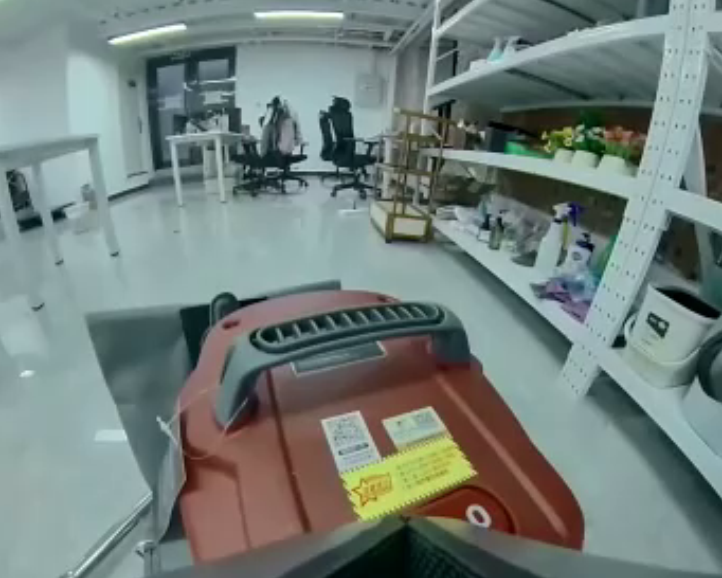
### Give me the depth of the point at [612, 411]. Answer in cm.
67.9 cm.

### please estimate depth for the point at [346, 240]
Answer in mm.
2087 mm.

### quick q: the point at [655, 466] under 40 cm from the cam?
Nope.

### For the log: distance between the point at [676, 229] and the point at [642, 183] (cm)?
71.7 cm.

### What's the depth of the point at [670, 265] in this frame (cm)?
96.2 cm.

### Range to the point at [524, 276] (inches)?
43.7 in.

